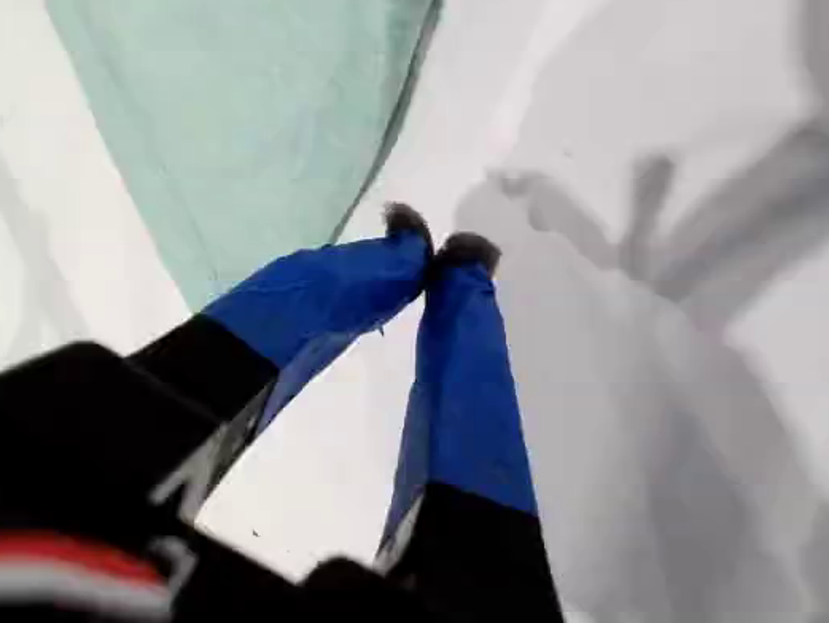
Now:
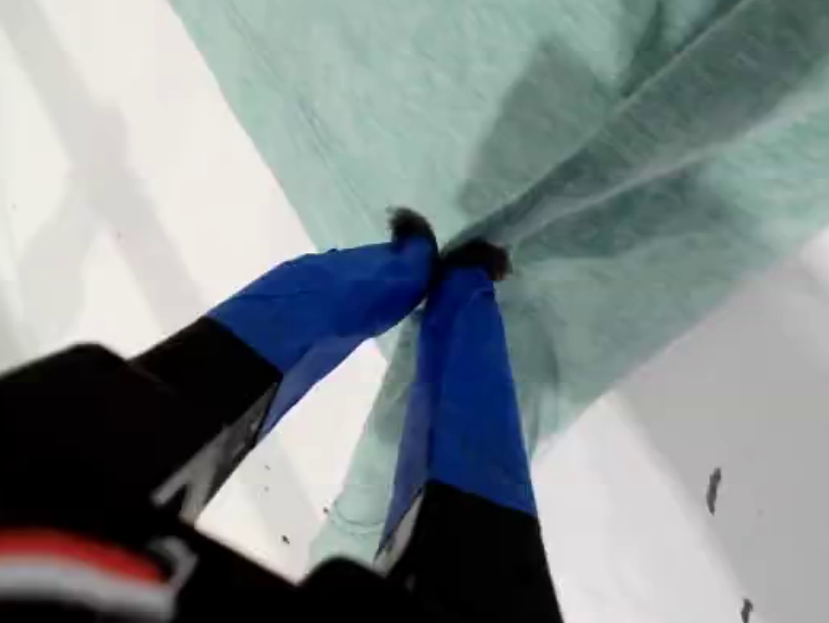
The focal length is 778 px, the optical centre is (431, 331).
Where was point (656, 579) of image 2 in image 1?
[365, 439]
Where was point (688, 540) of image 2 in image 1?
[376, 386]
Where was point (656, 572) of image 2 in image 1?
[364, 432]
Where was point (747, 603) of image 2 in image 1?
hidden
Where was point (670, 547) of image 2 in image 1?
[367, 400]
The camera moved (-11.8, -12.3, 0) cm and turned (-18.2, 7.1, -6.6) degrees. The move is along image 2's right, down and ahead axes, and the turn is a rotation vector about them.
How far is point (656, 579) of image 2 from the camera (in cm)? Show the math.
In image 1: (365, 439)
Lens distortion: small
Without the rotation = (365, 439) rotated by (18.2, -7.1, 6.6) degrees = (267, 175)
Disparity in y = 175 - 579 = -404 px
Pixels from centre = 175 - 331 = -156 px
Depth = (focal length × move down - pixels from centre × move ahead) / disparity = (778 × (-12.3) - (-156) × 0) / (-404) = (-9569.4 - 0) / (-404) = -9569.4 / (-404) = 23.7 cm
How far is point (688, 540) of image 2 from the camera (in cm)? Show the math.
In image 1: (376, 386)
Lens distortion: small
Without the rotation = (376, 386) rotated by (18.2, -7.1, 6.6) degrees = (282, 121)
Disparity in y = 121 - 540 = -419 px
Pixels from centre = 121 - 331 = -210 px
Depth = (focal length × move down - pixels from centre × move ahead) / disparity = (778 × (-12.3) - (-210) × 0) / (-419) = (-9569.4 - 0) / (-419) = -9569.4 / (-419) = 22.8 cm
